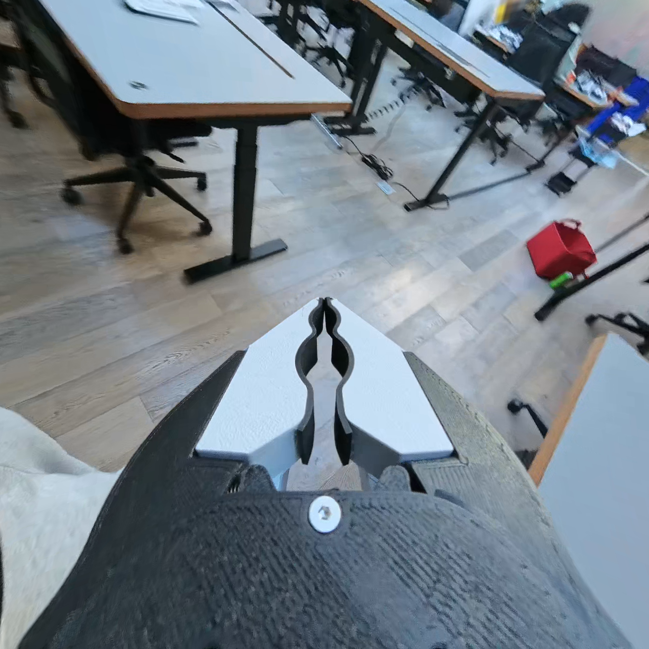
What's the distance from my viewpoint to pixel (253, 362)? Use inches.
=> The depth is 3.5 in.
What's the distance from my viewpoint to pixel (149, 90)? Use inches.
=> The depth is 26.0 in.
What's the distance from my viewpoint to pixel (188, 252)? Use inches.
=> The depth is 54.6 in.
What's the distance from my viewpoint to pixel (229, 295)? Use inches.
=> The depth is 52.3 in.
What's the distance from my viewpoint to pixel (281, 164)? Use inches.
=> The depth is 78.8 in.
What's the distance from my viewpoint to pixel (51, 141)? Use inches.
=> The depth is 59.1 in.
